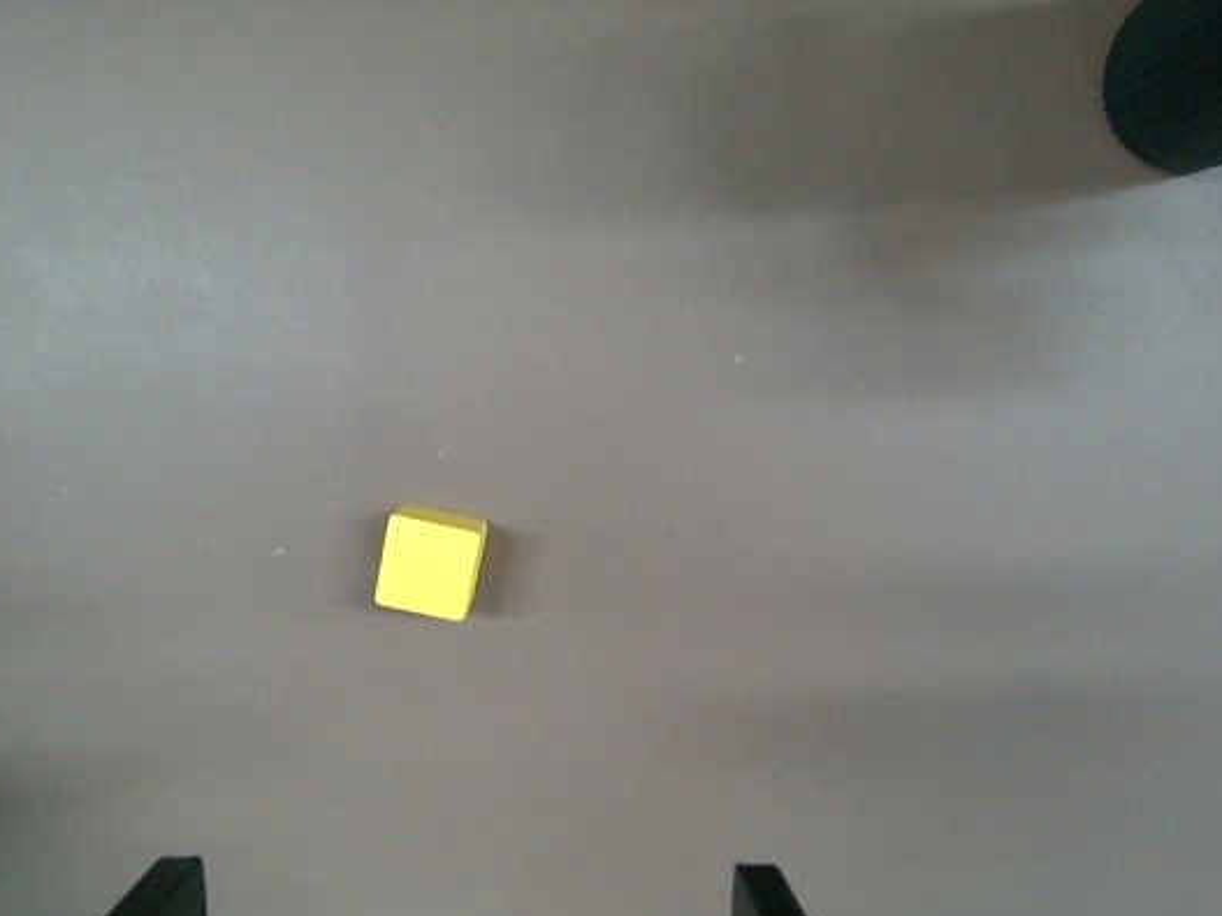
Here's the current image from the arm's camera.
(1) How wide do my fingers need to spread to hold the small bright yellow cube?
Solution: About 5.1 centimeters.
